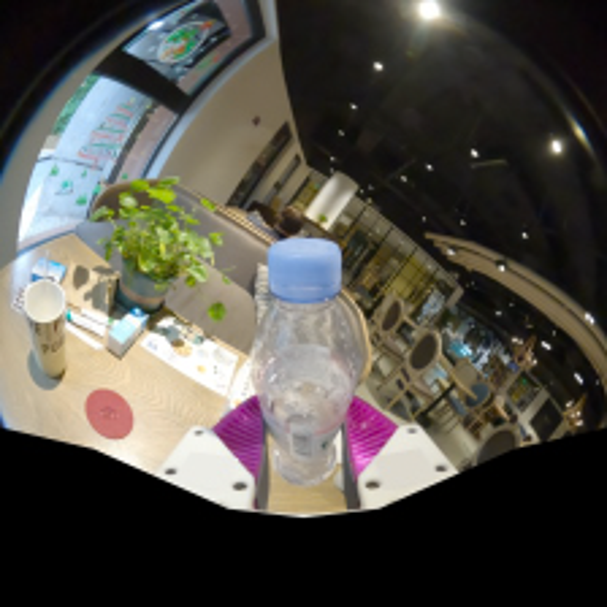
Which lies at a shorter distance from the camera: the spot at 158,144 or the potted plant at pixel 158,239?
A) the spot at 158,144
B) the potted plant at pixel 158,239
B
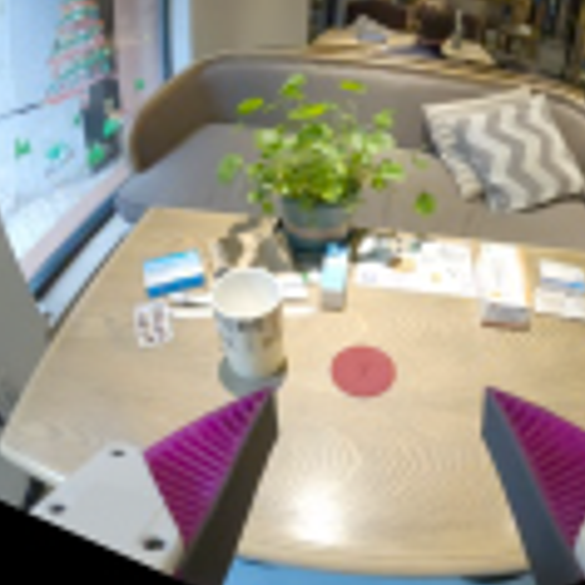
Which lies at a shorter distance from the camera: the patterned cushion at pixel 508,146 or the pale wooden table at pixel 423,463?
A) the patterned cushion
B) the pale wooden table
B
